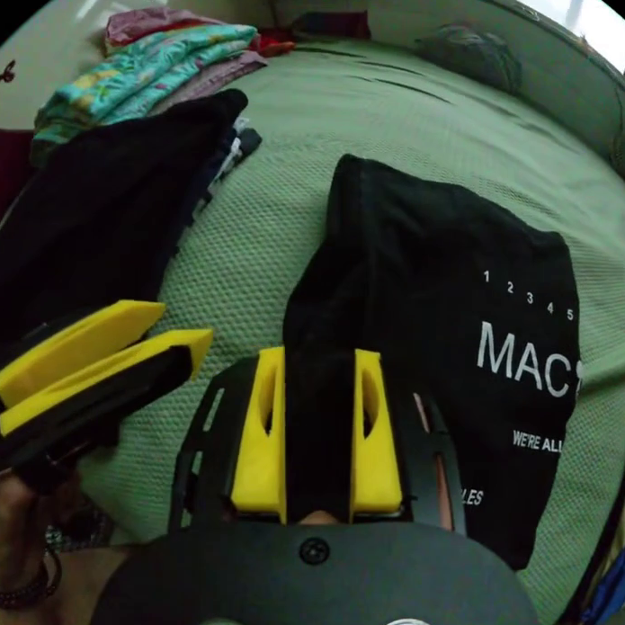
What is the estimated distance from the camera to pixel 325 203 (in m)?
0.251

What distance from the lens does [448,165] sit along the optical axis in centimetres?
28.9

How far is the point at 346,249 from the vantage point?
7.20 inches

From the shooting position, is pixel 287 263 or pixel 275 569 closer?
pixel 275 569

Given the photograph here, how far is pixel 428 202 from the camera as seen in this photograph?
205 mm

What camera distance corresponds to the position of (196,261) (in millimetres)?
231

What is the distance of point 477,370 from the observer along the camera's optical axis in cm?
16.3

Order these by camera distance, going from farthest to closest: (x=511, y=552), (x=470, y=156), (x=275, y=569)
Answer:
(x=470, y=156), (x=511, y=552), (x=275, y=569)

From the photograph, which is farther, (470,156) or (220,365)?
(470,156)

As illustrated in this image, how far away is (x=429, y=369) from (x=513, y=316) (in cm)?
10.1

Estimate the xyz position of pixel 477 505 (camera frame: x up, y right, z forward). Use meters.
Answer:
(-0.151, 0.137, 0.135)

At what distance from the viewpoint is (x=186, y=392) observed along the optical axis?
190mm

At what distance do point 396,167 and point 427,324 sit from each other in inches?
8.49

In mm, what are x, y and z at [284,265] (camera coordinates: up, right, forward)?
(42, -25, 222)

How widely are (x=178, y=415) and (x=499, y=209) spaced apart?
0.376 m

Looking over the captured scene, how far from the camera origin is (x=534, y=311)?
0.179 metres

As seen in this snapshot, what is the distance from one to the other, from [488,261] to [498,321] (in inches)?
2.25

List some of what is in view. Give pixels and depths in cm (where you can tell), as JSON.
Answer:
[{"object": "bedspread", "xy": [447, 129]}, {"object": "t-shirt", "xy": [465, 300], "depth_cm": 18.4}]
